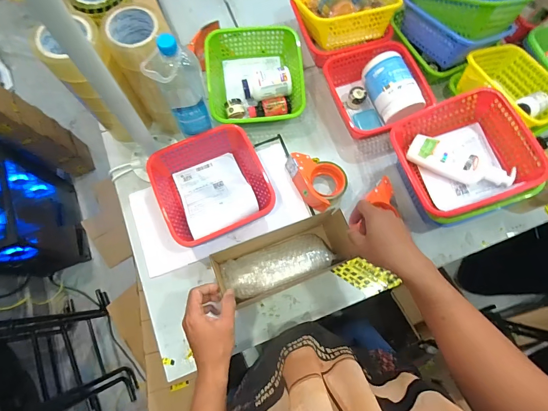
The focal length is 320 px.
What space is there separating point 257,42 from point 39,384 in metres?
1.287

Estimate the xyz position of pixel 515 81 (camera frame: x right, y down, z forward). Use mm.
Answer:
(628, -322, 826)

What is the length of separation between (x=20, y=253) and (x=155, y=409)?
0.765 metres

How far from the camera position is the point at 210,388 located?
44.6cm

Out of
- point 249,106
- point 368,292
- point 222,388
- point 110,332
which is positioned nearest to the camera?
point 222,388

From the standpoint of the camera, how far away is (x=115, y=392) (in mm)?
1351

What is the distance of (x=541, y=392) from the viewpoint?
1.105 feet

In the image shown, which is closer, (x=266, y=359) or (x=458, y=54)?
(x=266, y=359)

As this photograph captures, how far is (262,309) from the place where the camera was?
0.690 m

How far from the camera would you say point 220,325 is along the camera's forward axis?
49.1cm

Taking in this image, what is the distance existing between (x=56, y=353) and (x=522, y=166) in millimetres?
1636

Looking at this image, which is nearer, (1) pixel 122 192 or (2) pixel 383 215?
(2) pixel 383 215

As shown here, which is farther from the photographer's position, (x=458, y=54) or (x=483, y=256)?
(x=483, y=256)

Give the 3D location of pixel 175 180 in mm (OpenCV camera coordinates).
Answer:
(-232, -59, 746)

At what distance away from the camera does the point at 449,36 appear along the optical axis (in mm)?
730

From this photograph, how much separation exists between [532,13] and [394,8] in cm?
50.3

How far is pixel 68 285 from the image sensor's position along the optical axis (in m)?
1.466

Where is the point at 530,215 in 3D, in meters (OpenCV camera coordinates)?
(0.625, 0.024, 0.772)

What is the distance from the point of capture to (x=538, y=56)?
803 mm

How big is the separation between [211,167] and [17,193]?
3.729 feet

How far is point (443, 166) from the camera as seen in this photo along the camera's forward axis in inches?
26.54

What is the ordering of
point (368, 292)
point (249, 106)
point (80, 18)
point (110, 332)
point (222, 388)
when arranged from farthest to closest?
point (110, 332) → point (249, 106) → point (368, 292) → point (80, 18) → point (222, 388)

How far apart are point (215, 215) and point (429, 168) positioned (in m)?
0.471
